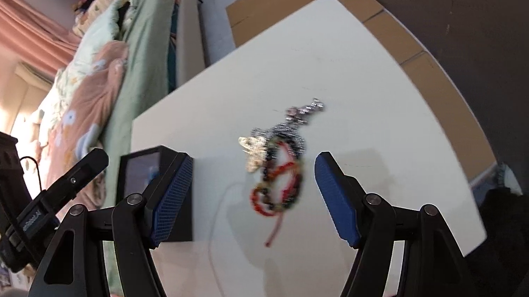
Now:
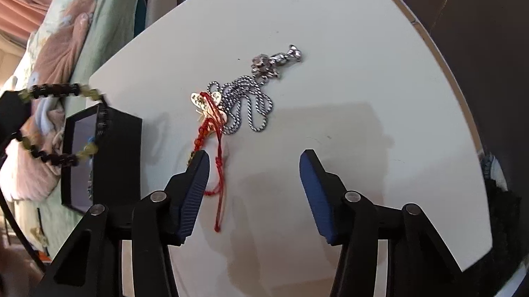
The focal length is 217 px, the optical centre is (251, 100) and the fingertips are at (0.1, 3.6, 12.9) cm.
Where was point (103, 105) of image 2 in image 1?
[162, 146]
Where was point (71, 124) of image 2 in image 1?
[124, 162]
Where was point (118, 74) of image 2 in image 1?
[165, 120]
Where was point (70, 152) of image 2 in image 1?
[124, 188]
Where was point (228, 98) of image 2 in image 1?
[270, 141]
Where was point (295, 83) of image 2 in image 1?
[320, 128]
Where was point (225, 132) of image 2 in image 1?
[268, 168]
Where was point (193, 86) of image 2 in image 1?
[239, 132]
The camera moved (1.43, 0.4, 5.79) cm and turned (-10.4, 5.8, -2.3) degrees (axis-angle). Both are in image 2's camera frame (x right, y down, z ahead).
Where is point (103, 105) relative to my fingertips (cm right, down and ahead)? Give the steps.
In image 1: (162, 146)
Lens distortion: too large to triangulate
Depth by eye ≈ 17.7 cm
Right of the camera ≈ -14.5 cm
Down from the camera ≈ 0.4 cm
From the fingertips = (right, down, depth) - fingertips = (-14.5, 0.4, 17.7) - (0.1, 3.6, 12.9) = (-14.6, -3.2, 4.8) cm
Between the fingers? no
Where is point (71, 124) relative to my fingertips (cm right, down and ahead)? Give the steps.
In image 1: (124, 162)
Lens distortion: too large to triangulate
Depth by eye ≈ 20.9 cm
Right of the camera ≈ -23.6 cm
Down from the camera ≈ 3.1 cm
From the fingertips = (right, down, depth) - fingertips = (-23.6, 3.1, 20.9) - (0.1, 3.6, 12.9) = (-23.7, -0.5, 8.0) cm
Between the fingers? no
